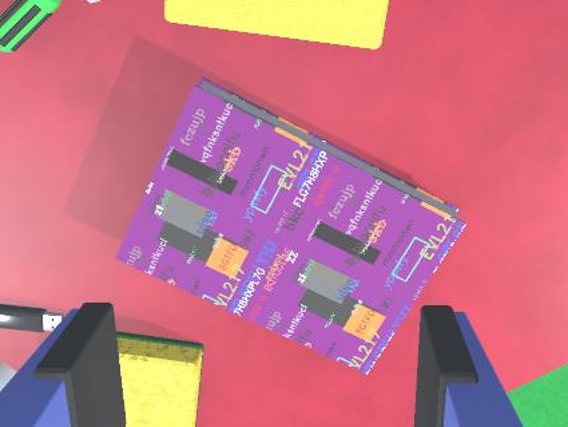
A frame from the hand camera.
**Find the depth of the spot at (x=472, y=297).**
41.2 centimetres

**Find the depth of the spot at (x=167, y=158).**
36.5 centimetres

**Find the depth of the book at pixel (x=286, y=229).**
37.6 centimetres

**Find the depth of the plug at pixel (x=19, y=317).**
42.7 centimetres

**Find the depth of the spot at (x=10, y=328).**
43.1 centimetres

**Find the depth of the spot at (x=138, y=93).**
37.7 centimetres

